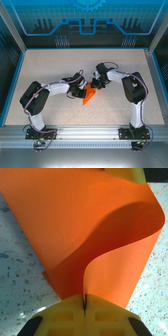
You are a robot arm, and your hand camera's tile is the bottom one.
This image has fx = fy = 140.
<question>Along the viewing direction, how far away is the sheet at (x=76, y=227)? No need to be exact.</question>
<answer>8 cm</answer>
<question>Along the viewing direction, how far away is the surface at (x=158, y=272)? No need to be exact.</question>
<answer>14 cm</answer>
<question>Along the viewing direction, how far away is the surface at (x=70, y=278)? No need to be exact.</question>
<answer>9 cm</answer>
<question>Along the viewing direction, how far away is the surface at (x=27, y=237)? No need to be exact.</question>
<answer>8 cm</answer>
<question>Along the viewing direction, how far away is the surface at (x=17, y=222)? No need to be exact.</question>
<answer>8 cm</answer>
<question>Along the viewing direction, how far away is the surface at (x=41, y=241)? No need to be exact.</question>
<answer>8 cm</answer>
